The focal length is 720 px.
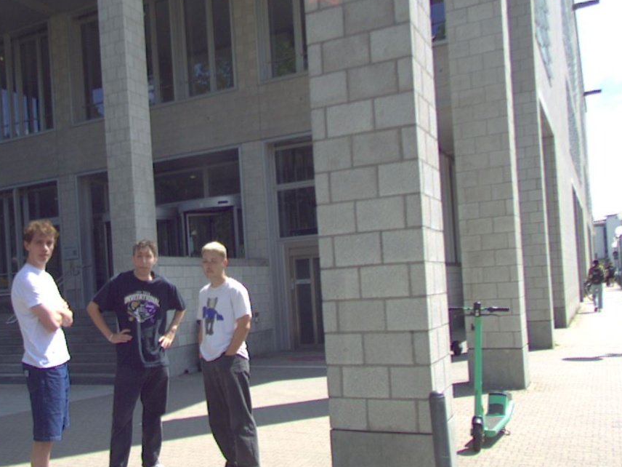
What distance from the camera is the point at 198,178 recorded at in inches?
866

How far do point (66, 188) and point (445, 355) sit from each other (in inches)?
621

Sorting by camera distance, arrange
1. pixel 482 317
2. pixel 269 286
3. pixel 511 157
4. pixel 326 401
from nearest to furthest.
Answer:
pixel 482 317 → pixel 326 401 → pixel 511 157 → pixel 269 286

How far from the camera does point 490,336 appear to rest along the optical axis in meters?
6.43

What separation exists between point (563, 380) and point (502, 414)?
12.0 ft

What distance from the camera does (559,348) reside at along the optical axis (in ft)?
47.9

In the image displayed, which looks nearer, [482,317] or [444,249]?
[444,249]

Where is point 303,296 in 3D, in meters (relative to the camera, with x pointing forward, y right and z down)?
(17.03, -0.22, 1.42)

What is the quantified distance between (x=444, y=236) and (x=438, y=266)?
287 millimetres

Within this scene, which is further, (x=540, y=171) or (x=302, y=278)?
(x=302, y=278)

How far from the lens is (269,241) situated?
54.2 ft

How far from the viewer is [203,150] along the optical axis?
17.2m

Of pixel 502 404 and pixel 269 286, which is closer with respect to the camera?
pixel 502 404

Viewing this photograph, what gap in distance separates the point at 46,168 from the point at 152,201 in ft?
27.0

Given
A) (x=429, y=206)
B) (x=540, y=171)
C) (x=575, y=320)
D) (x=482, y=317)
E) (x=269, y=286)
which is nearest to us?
(x=429, y=206)

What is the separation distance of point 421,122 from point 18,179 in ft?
55.7

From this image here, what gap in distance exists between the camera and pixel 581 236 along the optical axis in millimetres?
35216

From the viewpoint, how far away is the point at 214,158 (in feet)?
58.5

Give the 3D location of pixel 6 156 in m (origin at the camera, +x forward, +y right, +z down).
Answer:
(19.29, -8.48, -2.16)

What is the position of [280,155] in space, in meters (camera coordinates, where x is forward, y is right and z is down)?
(17.21, -0.76, -1.75)

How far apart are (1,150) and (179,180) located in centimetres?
564

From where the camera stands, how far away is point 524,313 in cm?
953

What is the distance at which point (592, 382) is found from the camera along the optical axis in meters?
9.86
